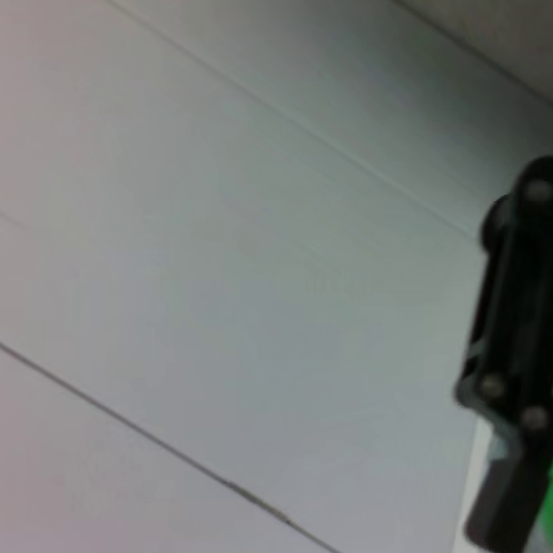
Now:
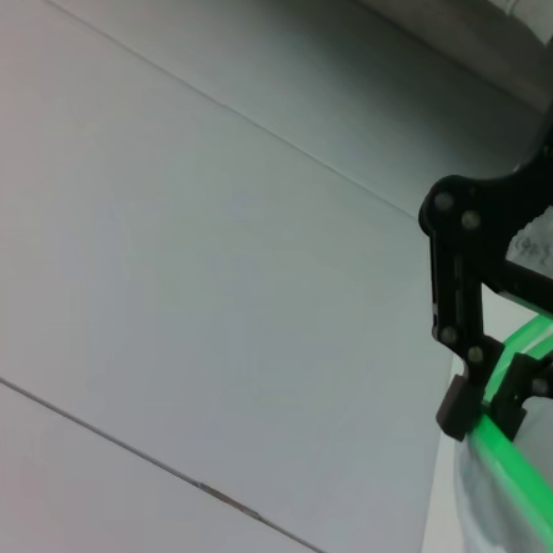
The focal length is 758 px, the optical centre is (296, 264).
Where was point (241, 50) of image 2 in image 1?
[284, 49]
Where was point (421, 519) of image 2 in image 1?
[449, 532]
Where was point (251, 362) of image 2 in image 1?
[283, 363]
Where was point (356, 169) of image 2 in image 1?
[394, 173]
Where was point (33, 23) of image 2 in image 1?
[80, 13]
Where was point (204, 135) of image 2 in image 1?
[244, 133]
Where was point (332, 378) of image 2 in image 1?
[364, 384]
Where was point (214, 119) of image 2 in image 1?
[254, 117]
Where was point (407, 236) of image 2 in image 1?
[443, 244]
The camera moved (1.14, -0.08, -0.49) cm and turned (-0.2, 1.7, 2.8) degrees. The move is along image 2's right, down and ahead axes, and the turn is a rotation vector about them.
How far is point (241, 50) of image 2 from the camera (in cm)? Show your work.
Match in image 1: (284, 49)
Lens distortion: small
With the camera's turn undone = (284, 49) rotated by (0.2, -1.7, -2.8) degrees = (251, 47)
Parallax in x = 251 - 241 = 10 px
Pixels from centre = 251 - 296 = -45 px
Depth = (focal length × move right - pixels from centre × move ahead) / parallax = (758 × 1.14 - (-45) × (-0.49)) / 10 = (864.12 - 22.05) / 10 = 842.07 / 10 = 84.2 cm
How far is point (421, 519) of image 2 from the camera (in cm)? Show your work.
Match in image 1: (449, 532)
Lens distortion: small
With the camera's turn undone = (449, 532) rotated by (0.2, -1.7, -2.8) degrees = (438, 520)
Parallax in x = 438 - 421 = 17 px
Pixels from centre = 438 - 296 = 142 px
Depth = (focal length × move right - pixels from centre × move ahead) / parallax = (758 × 1.14 - 142 × (-0.49)) / 17 = (864.12 - (-69.58)) / 17 = 933.7 / 17 = 54.9 cm
